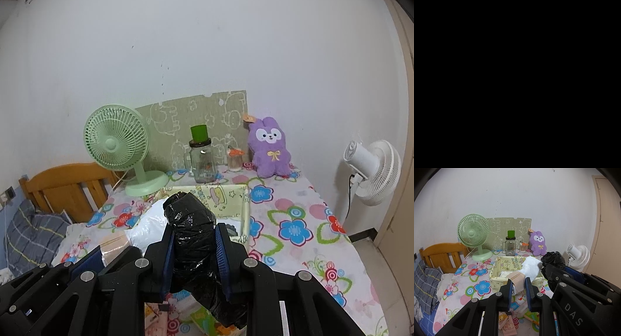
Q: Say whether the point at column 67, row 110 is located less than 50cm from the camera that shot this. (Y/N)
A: N
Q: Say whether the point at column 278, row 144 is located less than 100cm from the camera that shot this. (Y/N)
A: Y
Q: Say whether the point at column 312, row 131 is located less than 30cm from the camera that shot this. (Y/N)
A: N
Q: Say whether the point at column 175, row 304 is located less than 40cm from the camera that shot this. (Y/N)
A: Y
